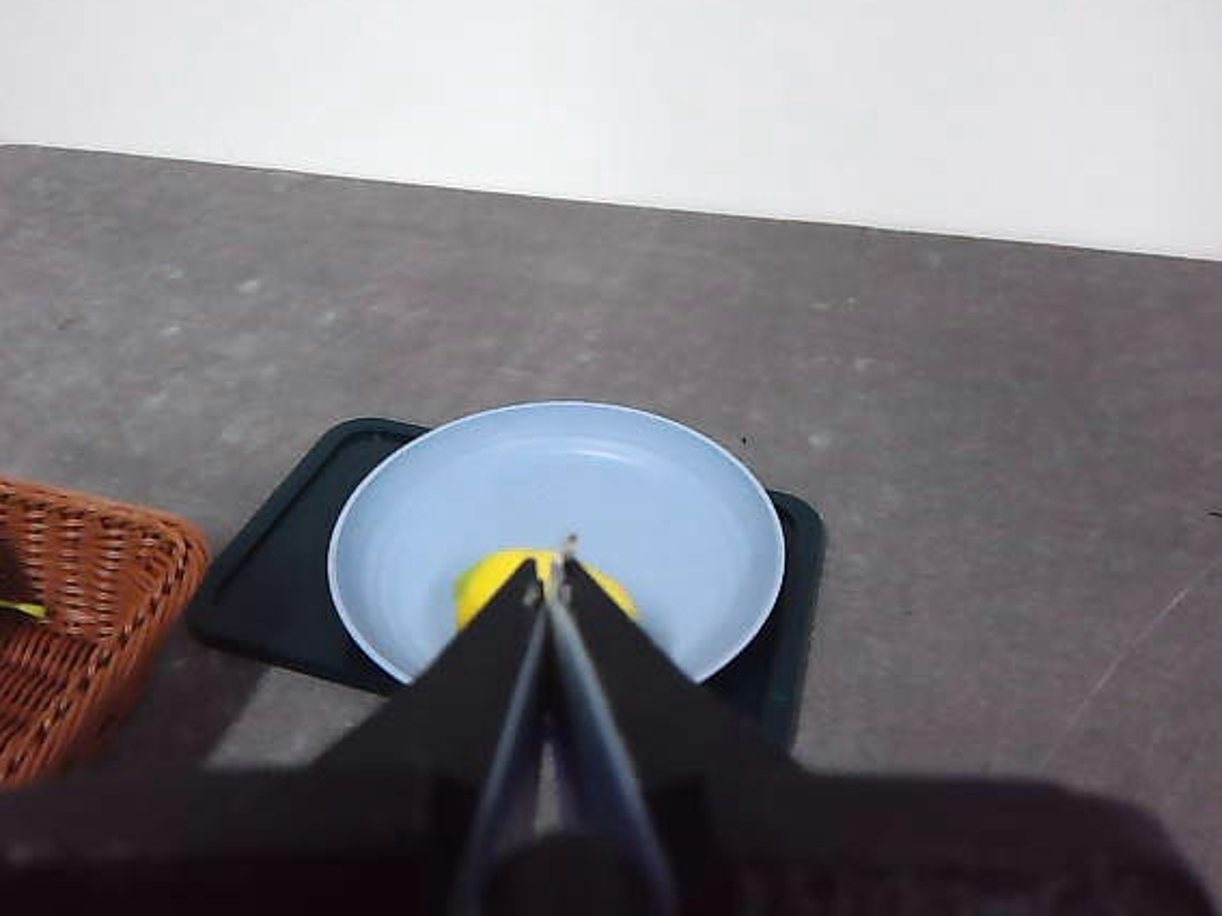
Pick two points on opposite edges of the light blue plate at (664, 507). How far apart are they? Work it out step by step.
True size ≈ 19.8 cm
Edge pixels: (330, 540), (781, 540)
Size in the image = 781 - 330 = 451 px
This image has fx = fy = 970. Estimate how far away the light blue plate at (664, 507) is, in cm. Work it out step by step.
Depth = focal length · true size / size in the image = 970 · 19.8 / 451 = 42.6 cm
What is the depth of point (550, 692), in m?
0.117
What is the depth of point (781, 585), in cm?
43.6
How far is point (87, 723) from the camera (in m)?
0.342
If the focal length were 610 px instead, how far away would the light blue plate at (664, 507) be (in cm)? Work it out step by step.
Depth = focal length · true size / size in the image = 610 · 19.8 / 451 = 26.8 cm
